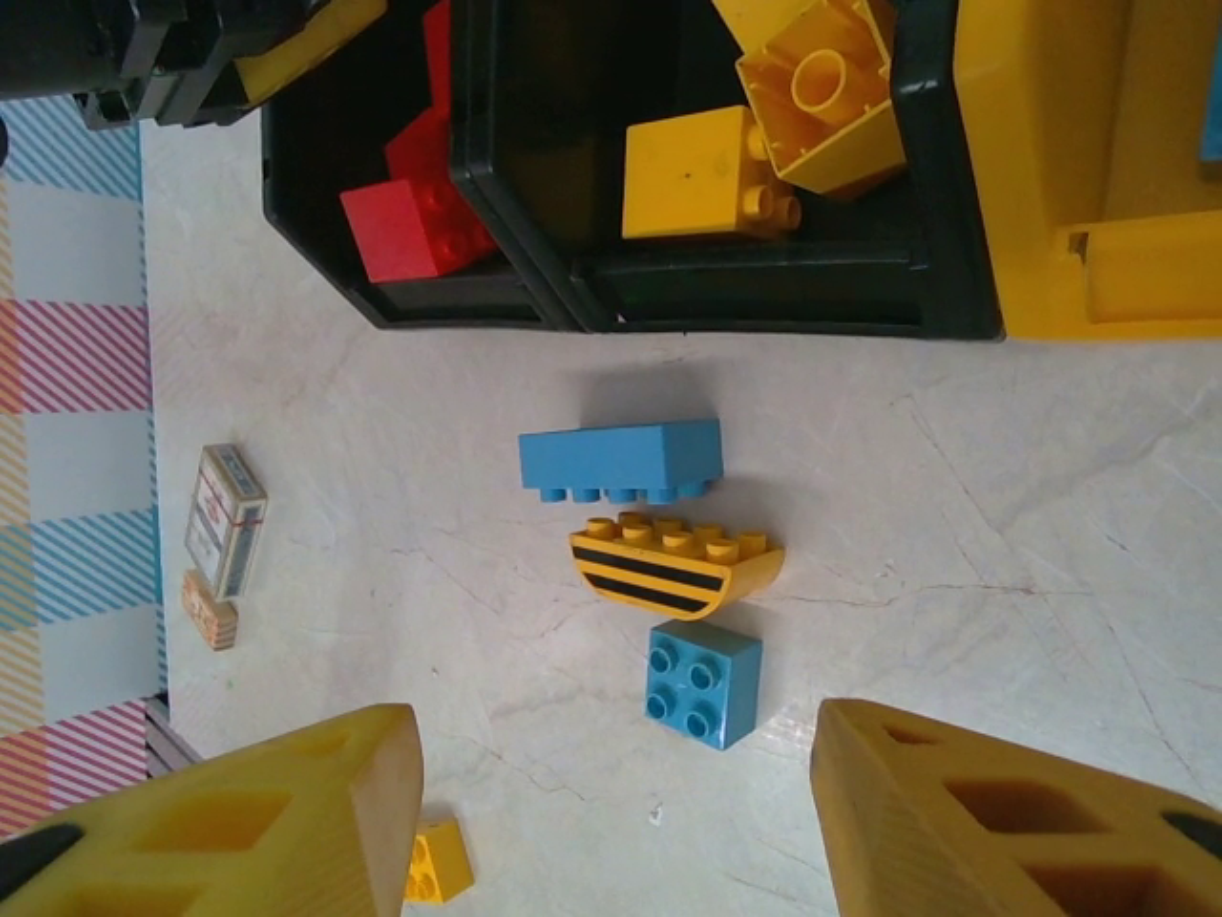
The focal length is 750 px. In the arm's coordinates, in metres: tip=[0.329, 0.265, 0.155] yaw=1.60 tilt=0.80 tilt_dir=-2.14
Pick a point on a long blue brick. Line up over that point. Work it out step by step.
Long blue brick: pixel (625, 461)
Going straight down, the gripper lands at: (957, 569)
Gap right in the image ≈ -0.088 m
Gap up in the image ≈ 0.029 m
Image right, in the arm's axes = (cos(yaw), sin(yaw)) = (cos(1.60), sin(1.60)) = (-0.029, 1.000)
Image up, in the arm's axes = (-sin(yaw), cos(yaw)) = (-1.000, -0.029)
Move = gap right * image right + gap up * image up = -0.088 * (-0.029, 1.000) + 0.029 * (-1.000, -0.029) = (-0.026, -0.089) m
Target = tip + move = (0.329, 0.265) + (-0.026, -0.089) = (0.303, 0.176) m
Length of the move = sqrt((-0.026)^2 + (-0.089)^2) = 0.093 m
Lined up before moving (within 0.02 m)? 0.093 >= 0.02, so no
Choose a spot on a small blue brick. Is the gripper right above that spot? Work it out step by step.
Small blue brick: pixel (705, 681)
Going straight down, the gripper lands at: (957, 569)
Gap right in the image ≈ -0.069 m
Gap up in the image ≈ -0.040 m
Image right, in the arm's axes = (cos(yaw), sin(yaw)) = (cos(1.60), sin(1.60)) = (-0.029, 1.000)
Image up, in the arm's axes = (-sin(yaw), cos(yaw)) = (-1.000, -0.029)
Move = gap right * image right + gap up * image up = -0.069 * (-0.029, 1.000) + (-0.040) * (-1.000, -0.029) = (0.042, -0.068) m
Target = tip + move = (0.329, 0.265) + (0.042, -0.068) = (0.371, 0.197) m
Length of the move = sqrt(0.042^2 + (-0.068)^2) = 0.080 m
Lined up (within 0.02 m)? 0.080 >= 0.02, so no
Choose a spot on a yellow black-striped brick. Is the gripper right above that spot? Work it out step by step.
Yellow black-striped brick: pixel (673, 562)
Going straight down, the gripper lands at: (957, 569)
Gap right in the image ≈ -0.071 m
Gap up in the image ≈ -0.001 m
Image right, in the arm's axes = (cos(yaw), sin(yaw)) = (cos(1.60), sin(1.60)) = (-0.029, 1.000)
Image up, in the arm's axes = (-sin(yaw), cos(yaw)) = (-1.000, -0.029)
Move = gap right * image right + gap up * image up = -0.071 * (-0.029, 1.000) + (-0.001) * (-1.000, -0.029) = (0.003, -0.071) m
Target = tip + move = (0.329, 0.265) + (0.003, -0.071) = (0.332, 0.194) m
Length of the move = sqrt(0.003^2 + (-0.071)^2) = 0.071 m
Lined up (within 0.02 m)? 0.071 >= 0.02, so no
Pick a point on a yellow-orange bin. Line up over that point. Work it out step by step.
Yellow-orange bin: pixel (1089, 172)
Going straight down, the gripper lands at: (957, 569)
Gap right in the image ≈ 0.035 m
Gap up in the image ≈ 0.089 m
Image right, in the arm's axes = (cos(yaw), sin(yaw)) = (cos(1.60), sin(1.60)) = (-0.029, 1.000)
Image up, in the arm's axes = (-sin(yaw), cos(yaw)) = (-1.000, -0.029)
Move = gap right * image right + gap up * image up = 0.035 * (-0.029, 1.000) + 0.089 * (-1.000, -0.029) = (-0.090, 0.032) m
Target = tip + move = (0.329, 0.265) + (-0.090, 0.032) = (0.239, 0.297) m
Length of the move = sqrt((-0.090)^2 + 0.032^2) = 0.096 m
Lined up before moving (within 0.02 m)? 0.096 >= 0.02, so no
